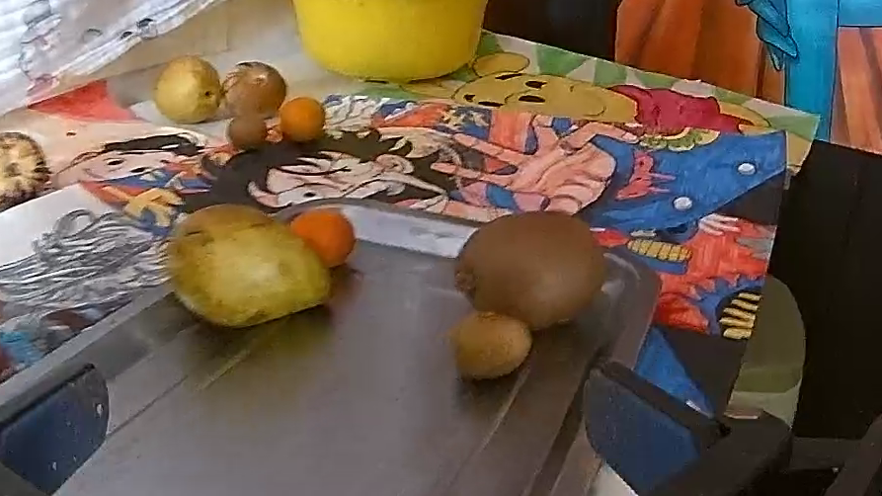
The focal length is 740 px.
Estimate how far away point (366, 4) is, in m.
0.592
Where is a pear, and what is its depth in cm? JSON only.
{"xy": [251, 267], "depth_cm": 28.9}
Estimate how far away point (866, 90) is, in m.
0.711
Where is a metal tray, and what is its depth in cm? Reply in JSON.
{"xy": [338, 459], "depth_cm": 23.5}
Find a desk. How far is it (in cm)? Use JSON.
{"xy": [664, 143], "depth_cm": 43.4}
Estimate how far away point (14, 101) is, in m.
0.502
